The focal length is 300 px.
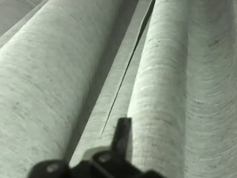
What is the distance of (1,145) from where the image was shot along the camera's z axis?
1.262ft

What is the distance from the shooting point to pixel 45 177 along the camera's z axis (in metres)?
0.11

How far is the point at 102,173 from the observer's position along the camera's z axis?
10.8 centimetres

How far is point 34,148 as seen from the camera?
417mm

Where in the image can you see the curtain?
[158,112]
